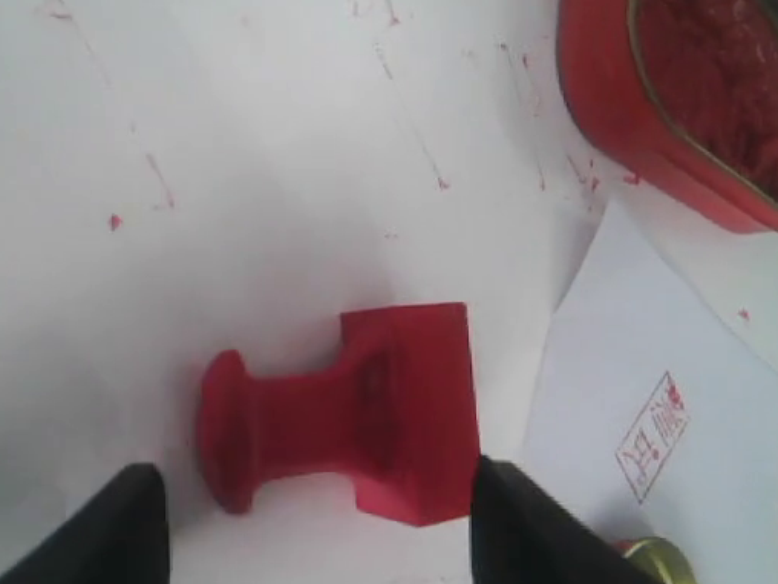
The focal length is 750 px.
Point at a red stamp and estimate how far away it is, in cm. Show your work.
Location: (349, 419)
Edges: (195, 432), (475, 411)
Size in pixels = √((475 − 195)² + (432 − 411)²) = 281 px
Actual size ≈ 5.6 cm
Depth = focal length × actual size / size in pixels = 750 × 5.6 / 281 = 14.9 cm
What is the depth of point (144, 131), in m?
0.147
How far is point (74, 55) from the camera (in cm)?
14.0
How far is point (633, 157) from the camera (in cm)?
23.0
